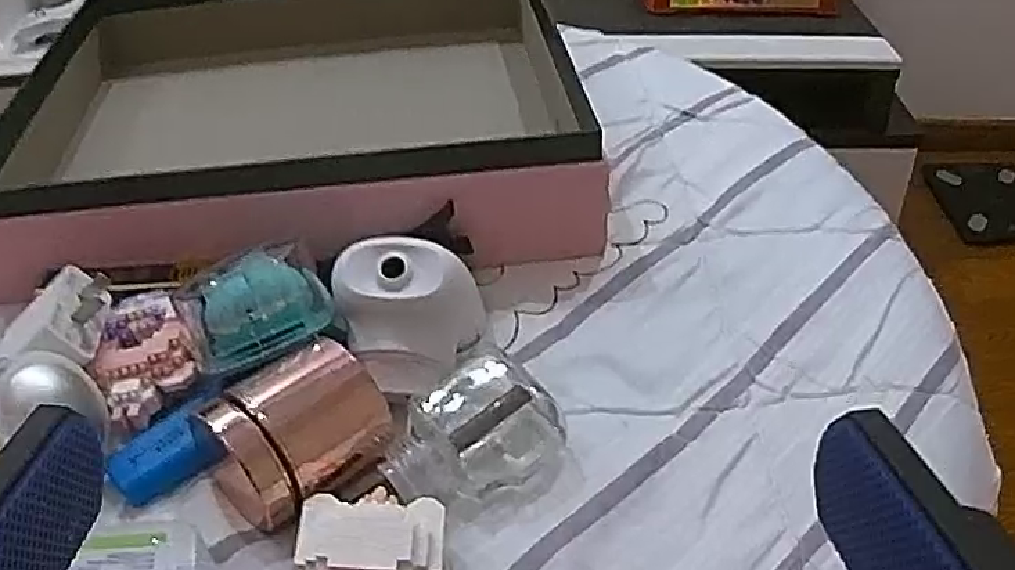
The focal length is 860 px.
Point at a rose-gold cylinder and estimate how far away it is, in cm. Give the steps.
Position in the image: (303, 424)
Edges: (252, 374), (331, 484)
Size in the image = √((331 − 252)² + (484 − 374)²) = 135 px
Physical size ≈ 4.2 cm
Distance = focal length × physical size ÷ size in the image = 860 × 4.2 ÷ 135 = 26.8 cm
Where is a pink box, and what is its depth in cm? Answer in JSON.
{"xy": [319, 105], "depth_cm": 47.7}
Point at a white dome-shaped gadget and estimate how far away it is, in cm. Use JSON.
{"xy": [411, 305], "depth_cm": 28.5}
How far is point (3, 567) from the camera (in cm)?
7.7
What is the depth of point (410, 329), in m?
0.287
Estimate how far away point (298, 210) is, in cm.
33.8
